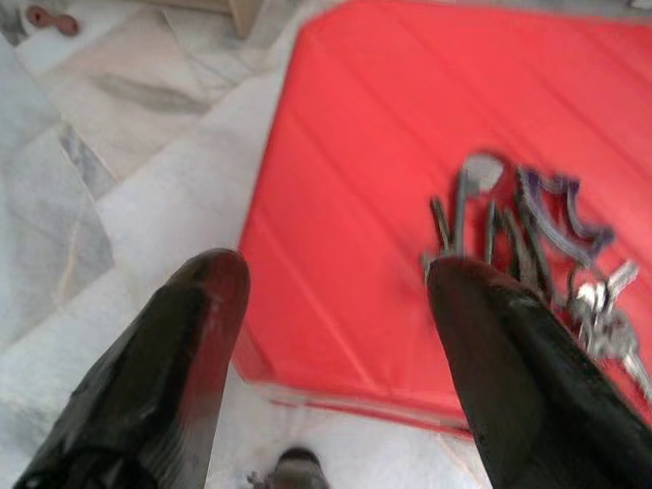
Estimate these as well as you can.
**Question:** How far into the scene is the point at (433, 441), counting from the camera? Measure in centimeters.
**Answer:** It's roughly 56.7 cm from the lens.

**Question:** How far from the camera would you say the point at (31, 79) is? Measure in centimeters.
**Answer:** Around 82.8 cm.

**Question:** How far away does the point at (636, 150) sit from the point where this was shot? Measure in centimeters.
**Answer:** Estimated at 22.9 cm.

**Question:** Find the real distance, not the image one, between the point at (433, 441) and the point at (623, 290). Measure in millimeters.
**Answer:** Close to 446 mm.

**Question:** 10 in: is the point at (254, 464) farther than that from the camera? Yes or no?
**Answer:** yes

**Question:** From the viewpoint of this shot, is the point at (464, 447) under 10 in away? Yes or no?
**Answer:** no

